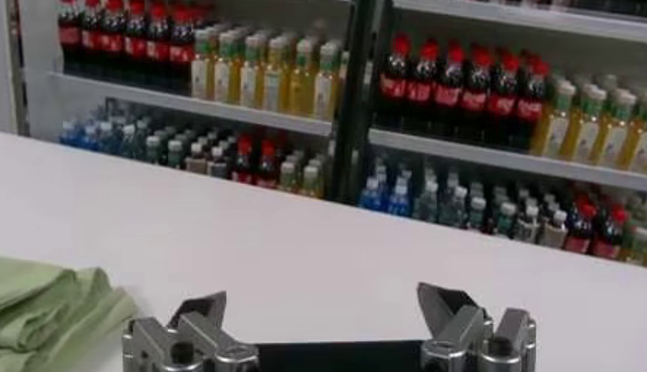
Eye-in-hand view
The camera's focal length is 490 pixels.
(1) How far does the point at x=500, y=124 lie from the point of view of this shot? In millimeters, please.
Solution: 1310 mm
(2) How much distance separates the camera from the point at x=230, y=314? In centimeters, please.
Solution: 41.7 cm
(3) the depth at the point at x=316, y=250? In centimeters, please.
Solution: 53.6 cm
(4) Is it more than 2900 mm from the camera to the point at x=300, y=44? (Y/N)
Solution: N
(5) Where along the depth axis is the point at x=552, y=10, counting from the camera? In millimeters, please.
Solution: 1201 mm
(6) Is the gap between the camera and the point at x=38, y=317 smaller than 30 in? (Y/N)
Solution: Y
